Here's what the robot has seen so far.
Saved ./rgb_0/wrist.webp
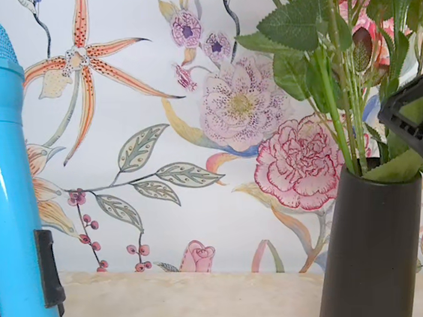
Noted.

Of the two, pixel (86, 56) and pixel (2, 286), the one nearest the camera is pixel (2, 286).
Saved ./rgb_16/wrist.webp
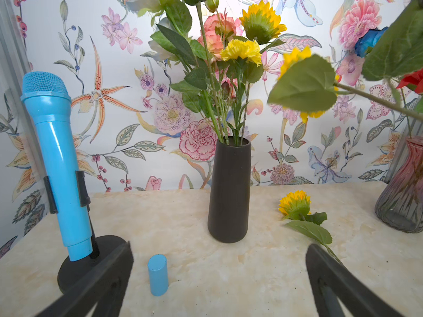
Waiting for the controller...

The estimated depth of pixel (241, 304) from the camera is 29.5cm.
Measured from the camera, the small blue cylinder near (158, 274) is 28.8cm away.
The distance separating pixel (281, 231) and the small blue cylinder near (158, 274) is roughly 29.2cm.
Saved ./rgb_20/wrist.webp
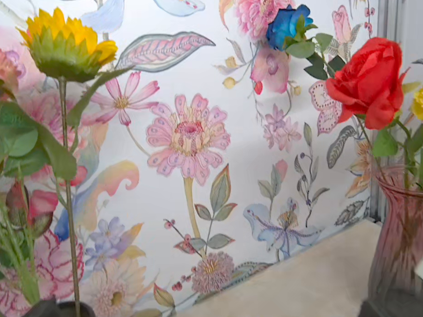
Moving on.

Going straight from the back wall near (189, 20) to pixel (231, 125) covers 17.7cm.
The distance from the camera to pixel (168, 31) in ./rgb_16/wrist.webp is 24.6cm.
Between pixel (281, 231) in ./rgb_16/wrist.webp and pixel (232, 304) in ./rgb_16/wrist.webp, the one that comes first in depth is pixel (232, 304) in ./rgb_16/wrist.webp.
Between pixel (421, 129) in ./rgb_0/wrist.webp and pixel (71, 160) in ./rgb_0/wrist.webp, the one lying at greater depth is pixel (71, 160) in ./rgb_0/wrist.webp.
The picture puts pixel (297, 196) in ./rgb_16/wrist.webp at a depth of 45.2cm.
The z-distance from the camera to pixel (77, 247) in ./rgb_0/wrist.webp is 64.2cm.
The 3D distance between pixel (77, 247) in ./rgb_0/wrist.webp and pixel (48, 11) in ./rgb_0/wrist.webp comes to 29.3cm.
